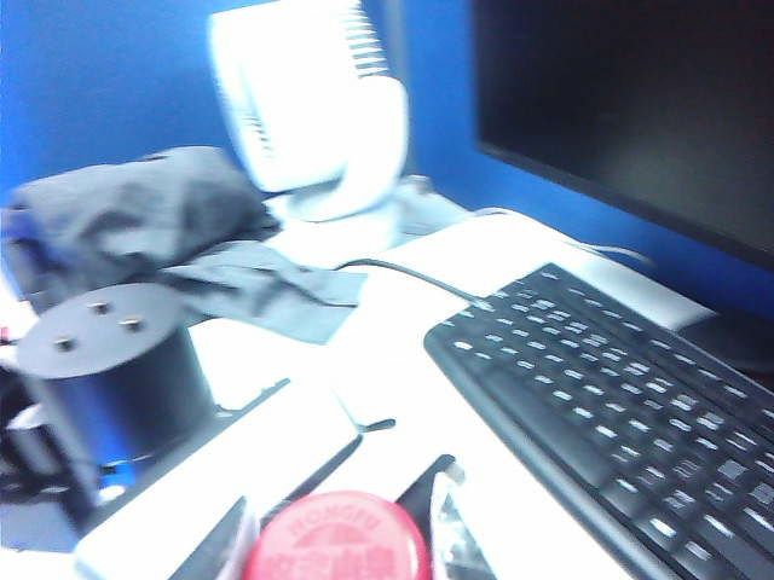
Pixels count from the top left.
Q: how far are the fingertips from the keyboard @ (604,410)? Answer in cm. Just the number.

31.2

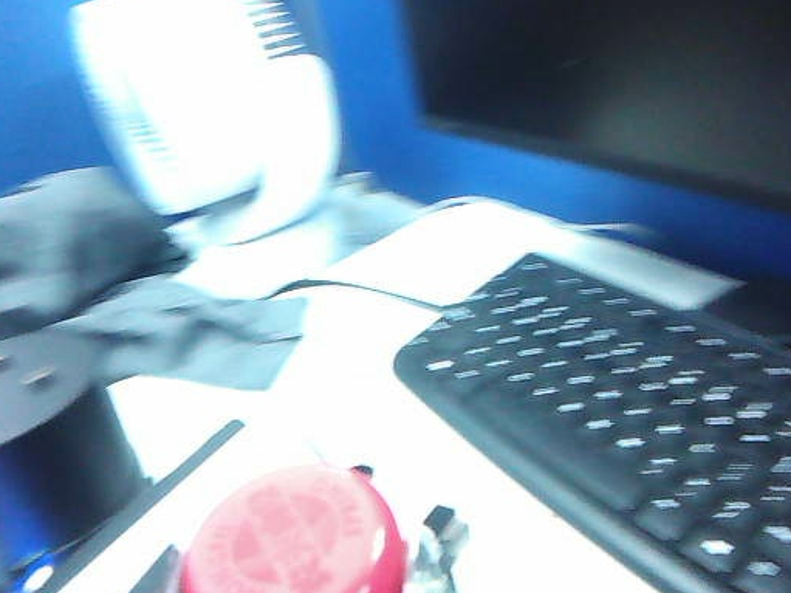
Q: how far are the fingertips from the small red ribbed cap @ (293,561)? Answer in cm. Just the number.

0.4

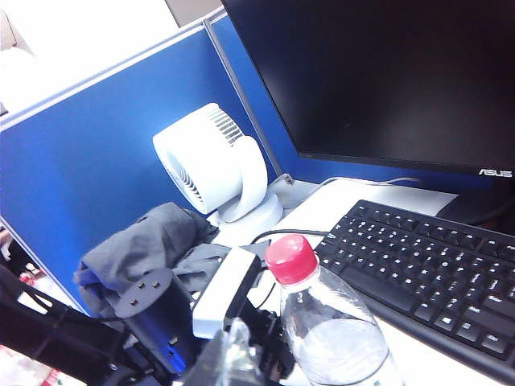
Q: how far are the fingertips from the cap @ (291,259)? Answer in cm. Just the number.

14.7

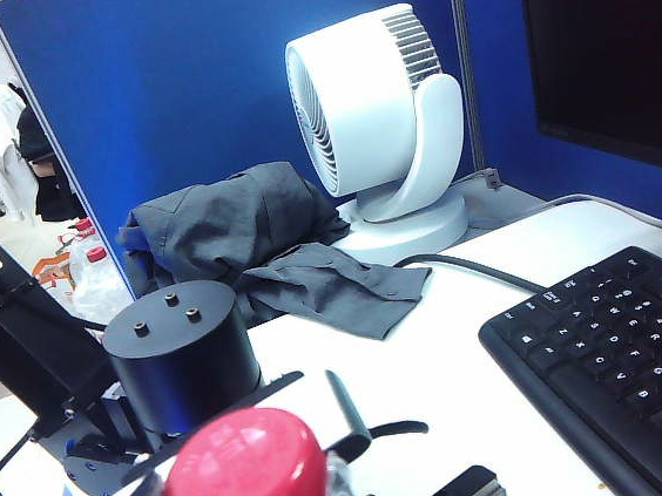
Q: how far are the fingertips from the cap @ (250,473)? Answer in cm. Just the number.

0.4

